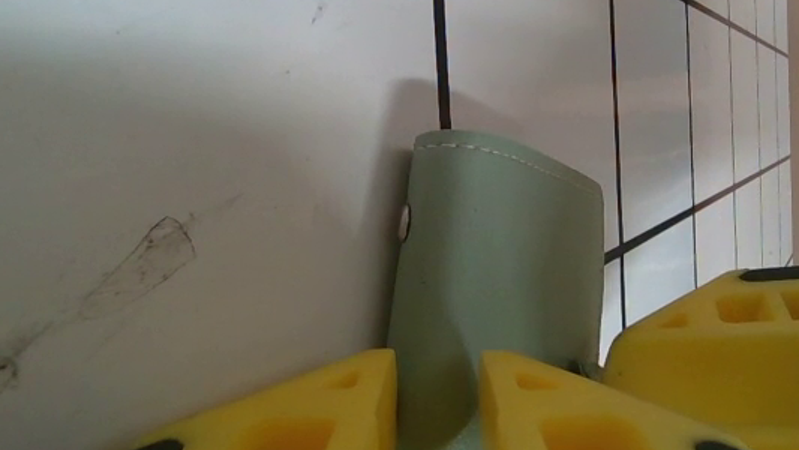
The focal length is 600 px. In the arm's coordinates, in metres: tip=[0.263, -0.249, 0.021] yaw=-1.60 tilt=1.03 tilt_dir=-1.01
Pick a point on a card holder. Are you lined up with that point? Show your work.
Card holder: pixel (501, 248)
Where the gripper would land if lowered straight down: (437, 377)
Offset right in the picture ≈ 0.015 m
Offset up in the picture ≈ 0.019 m
Picture right, in the arm's axes = (cos(yaw), sin(yaw)) = (cos(-1.60), sin(-1.60)) = (-0.029, -1.000)
Picture up, in the arm's axes = (-sin(yaw), cos(yaw)) = (1.000, -0.029)
Move = offset right × picture right + offset up × picture up = 0.015 × (-0.029, -1.000) + 0.019 × (1.000, -0.029) = (0.019, -0.016) m
New position = tip + move = (0.263, -0.249) + (0.019, -0.016) = (0.282, -0.265) m
Distance to move = √(0.019² + (-0.016)²) = 0.025 m
Lined up (within 0.02 m)? 0.025 ≥ 0.02, so no
